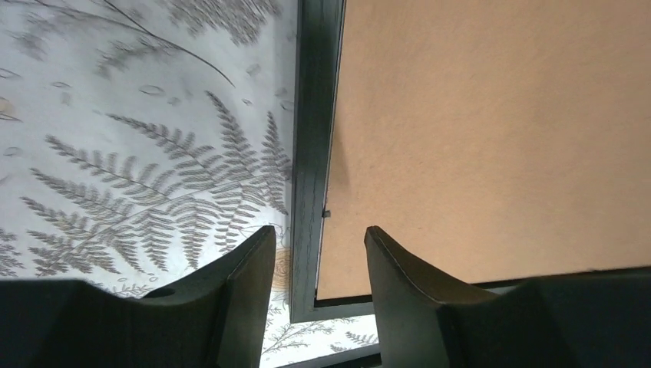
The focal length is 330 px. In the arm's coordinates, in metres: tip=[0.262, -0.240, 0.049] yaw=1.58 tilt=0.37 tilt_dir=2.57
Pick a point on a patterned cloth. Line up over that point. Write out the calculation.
Patterned cloth: at (147, 83)
Where the gripper would land: (310, 192)
Gap right in the picture ≈ -0.067 m
Gap up in the picture ≈ 0.059 m
Picture right, in the arm's axes = (cos(yaw), sin(yaw)) = (cos(1.58), sin(1.58)) = (-0.009, 1.000)
Picture up, in the arm's axes = (-sin(yaw), cos(yaw)) = (-1.000, -0.009)
Move = gap right * picture right + gap up * picture up = -0.067 * (-0.009, 1.000) + 0.059 * (-1.000, -0.009) = (-0.058, -0.068) m
New position = tip + move = (0.262, -0.240) + (-0.058, -0.068) = (0.204, -0.308) m
Distance to move = sqrt((-0.058)^2 + (-0.068)^2) = 0.089 m
Already lined up (within 0.02 m)? 0.089 >= 0.02, so no
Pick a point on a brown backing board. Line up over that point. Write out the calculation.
Brown backing board: at (491, 156)
Where the gripper would land: (310, 192)
Gap right in the picture ≈ 0.104 m
Gap up in the picture ≈ 0.011 m
Picture right, in the arm's axes = (cos(yaw), sin(yaw)) = (cos(1.58), sin(1.58)) = (-0.009, 1.000)
Picture up, in the arm's axes = (-sin(yaw), cos(yaw)) = (-1.000, -0.009)
Move = gap right * picture right + gap up * picture up = 0.104 * (-0.009, 1.000) + 0.011 * (-1.000, -0.009) = (-0.012, 0.104) m
New position = tip + move = (0.262, -0.240) + (-0.012, 0.104) = (0.250, -0.136) m
Distance to move = sqrt((-0.012)^2 + 0.104^2) = 0.105 m
Already lined up (within 0.02 m)? 0.105 >= 0.02, so no
